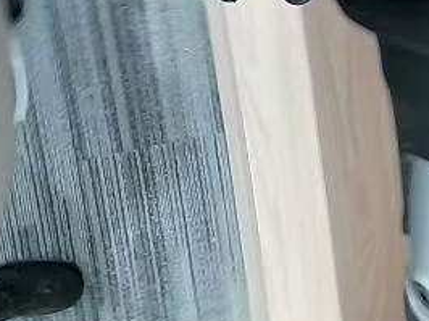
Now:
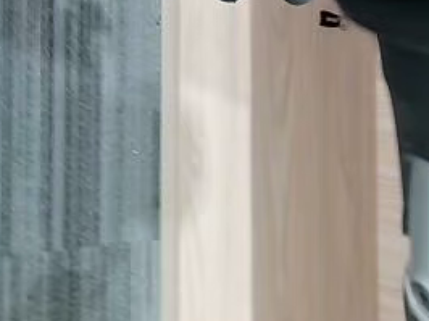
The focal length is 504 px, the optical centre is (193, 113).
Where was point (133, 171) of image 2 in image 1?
[187, 68]
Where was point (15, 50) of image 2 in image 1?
out of view
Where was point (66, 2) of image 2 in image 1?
out of view
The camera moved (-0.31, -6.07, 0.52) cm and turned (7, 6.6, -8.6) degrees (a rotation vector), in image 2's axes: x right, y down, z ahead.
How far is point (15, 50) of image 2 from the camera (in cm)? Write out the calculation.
In image 1: out of view, so can't triangulate
Depth ≈ 59.3 cm
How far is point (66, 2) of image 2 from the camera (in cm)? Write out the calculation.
In image 1: out of view, so can't triangulate
Depth ≈ 61.9 cm
